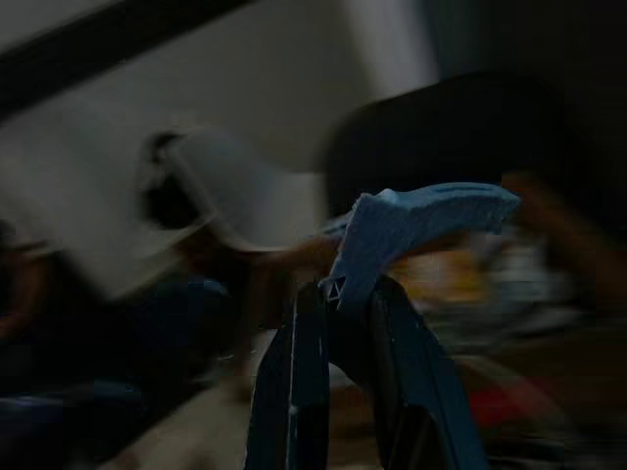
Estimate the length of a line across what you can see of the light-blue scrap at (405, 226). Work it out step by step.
Real size ≈ 4.3 cm
Edge pixels: (333, 265), (486, 184)
Size in pixels = sqrt((486 - 333)^2 + (265 - 184)^2) = 173 px
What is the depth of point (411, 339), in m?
0.079
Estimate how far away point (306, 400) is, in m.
0.066
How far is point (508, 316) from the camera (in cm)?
42.0
